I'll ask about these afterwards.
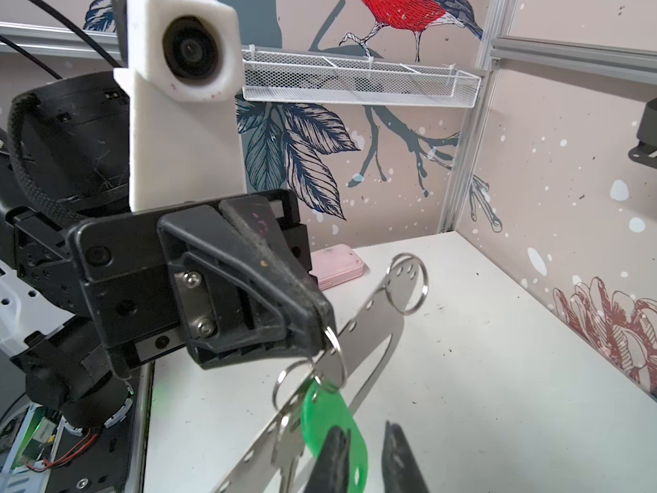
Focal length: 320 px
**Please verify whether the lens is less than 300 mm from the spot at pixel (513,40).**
No.

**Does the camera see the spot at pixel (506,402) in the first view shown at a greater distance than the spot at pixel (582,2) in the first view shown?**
No.

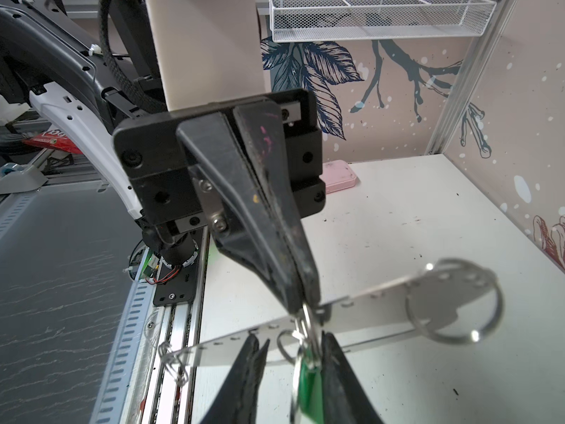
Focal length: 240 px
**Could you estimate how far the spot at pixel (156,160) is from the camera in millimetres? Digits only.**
105

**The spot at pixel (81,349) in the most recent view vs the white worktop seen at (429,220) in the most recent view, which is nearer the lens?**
spot at pixel (81,349) in the most recent view

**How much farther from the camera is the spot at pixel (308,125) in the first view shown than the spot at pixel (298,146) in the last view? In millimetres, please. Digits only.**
537

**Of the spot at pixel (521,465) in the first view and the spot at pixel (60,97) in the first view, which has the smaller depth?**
spot at pixel (60,97) in the first view

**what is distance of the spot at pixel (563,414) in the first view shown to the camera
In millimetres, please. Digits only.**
428

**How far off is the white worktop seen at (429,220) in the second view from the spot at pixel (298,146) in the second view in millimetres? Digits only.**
547

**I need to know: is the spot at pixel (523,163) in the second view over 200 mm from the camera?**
Yes.

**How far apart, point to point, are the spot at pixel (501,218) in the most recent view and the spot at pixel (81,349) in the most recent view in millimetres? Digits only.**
889

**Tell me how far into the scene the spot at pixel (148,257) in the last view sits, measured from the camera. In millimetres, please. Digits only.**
514

